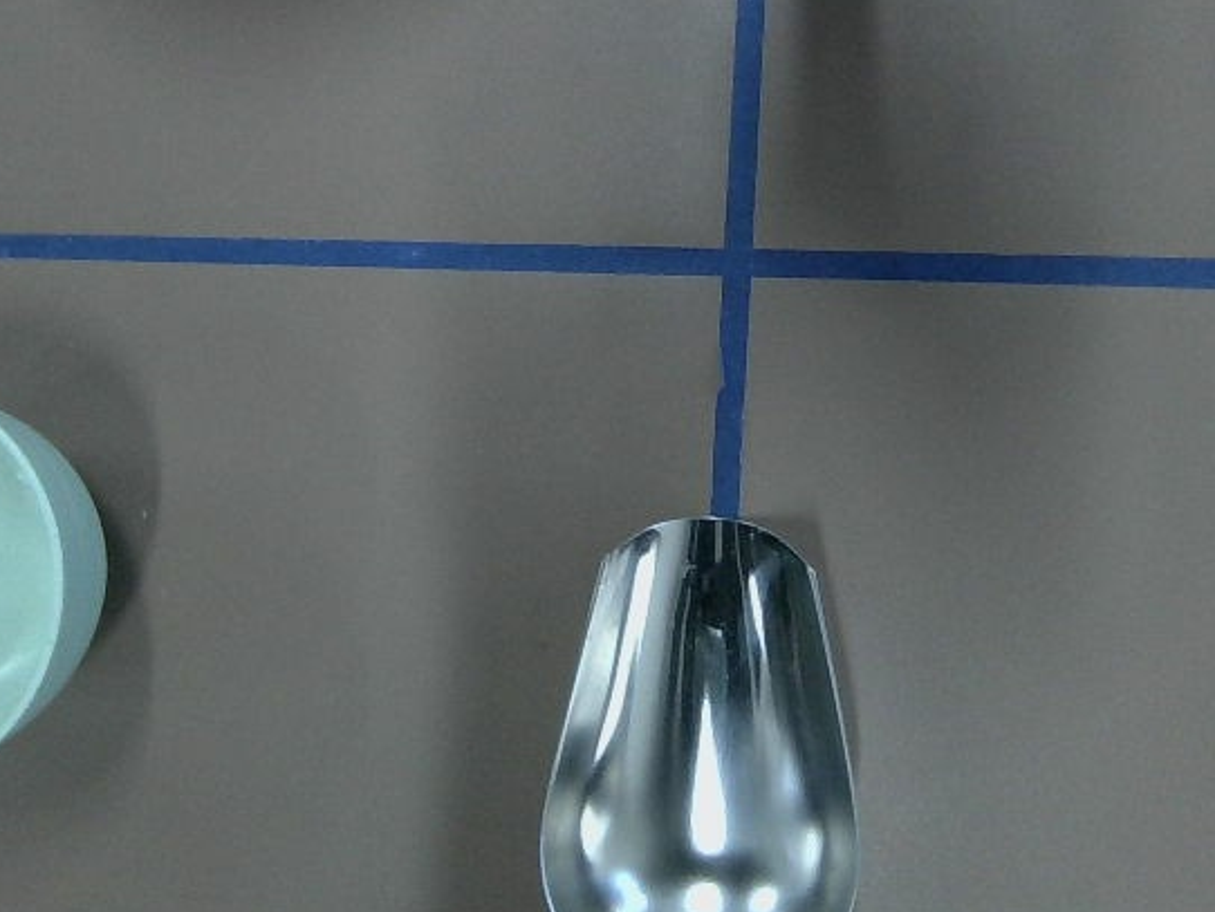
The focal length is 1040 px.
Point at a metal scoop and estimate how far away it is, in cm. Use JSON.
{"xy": [698, 798], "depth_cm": 32.3}
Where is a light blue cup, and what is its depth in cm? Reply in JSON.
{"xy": [14, 534], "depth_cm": 39.9}
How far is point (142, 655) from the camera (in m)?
0.393
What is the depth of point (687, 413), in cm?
36.5
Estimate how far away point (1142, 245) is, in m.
0.344
